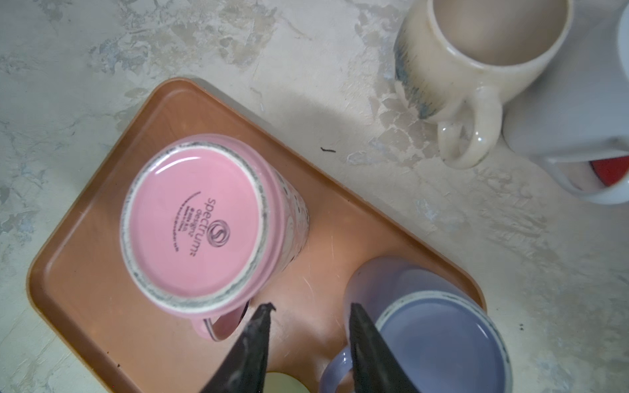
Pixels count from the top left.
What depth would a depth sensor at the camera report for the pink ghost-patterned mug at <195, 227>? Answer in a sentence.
In this image, the depth of the pink ghost-patterned mug at <195, 227> is roughly 4.3 inches.
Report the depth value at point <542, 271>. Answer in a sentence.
Point <542, 271> appears at a camera distance of 7.9 inches.
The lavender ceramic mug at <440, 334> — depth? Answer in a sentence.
By my estimate, the lavender ceramic mug at <440, 334> is 4.8 inches from the camera.
